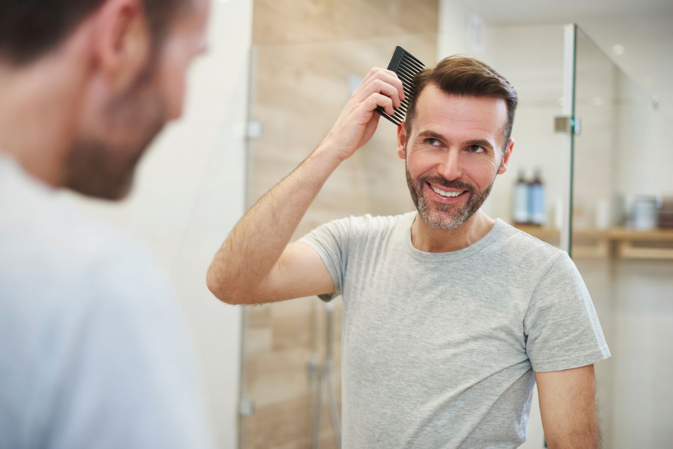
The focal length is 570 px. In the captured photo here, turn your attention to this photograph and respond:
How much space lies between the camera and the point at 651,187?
214 cm

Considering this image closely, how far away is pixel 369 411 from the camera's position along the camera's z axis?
102cm

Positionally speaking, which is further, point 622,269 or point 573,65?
point 622,269

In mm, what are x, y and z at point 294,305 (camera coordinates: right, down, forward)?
(-143, 272, 1903)

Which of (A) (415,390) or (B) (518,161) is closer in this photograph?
(A) (415,390)

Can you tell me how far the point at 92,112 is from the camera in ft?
2.70

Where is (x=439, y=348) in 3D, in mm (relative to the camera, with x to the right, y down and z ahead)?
(178, 216, 981)

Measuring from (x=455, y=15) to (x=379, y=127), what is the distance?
1.28 m

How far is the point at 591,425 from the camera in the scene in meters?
0.89

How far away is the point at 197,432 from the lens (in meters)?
0.79

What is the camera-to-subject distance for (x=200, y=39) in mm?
1207

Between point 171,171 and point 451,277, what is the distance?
29.9 inches

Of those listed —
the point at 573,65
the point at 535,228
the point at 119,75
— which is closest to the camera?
the point at 119,75

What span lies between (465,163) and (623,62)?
6.40ft

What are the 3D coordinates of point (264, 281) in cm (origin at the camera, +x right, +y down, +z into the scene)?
(-13, 11, 105)

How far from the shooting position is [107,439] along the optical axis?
26.6 inches

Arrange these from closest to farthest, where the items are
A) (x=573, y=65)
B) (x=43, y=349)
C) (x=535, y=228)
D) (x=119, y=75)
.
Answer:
(x=43, y=349) < (x=119, y=75) < (x=573, y=65) < (x=535, y=228)

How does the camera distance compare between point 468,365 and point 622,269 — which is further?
point 622,269

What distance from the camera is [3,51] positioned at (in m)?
0.72

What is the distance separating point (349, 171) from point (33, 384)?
4.22 feet

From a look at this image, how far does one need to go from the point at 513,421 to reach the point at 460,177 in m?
0.42

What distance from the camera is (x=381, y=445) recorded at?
39.2 inches

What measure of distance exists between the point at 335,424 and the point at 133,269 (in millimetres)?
1334
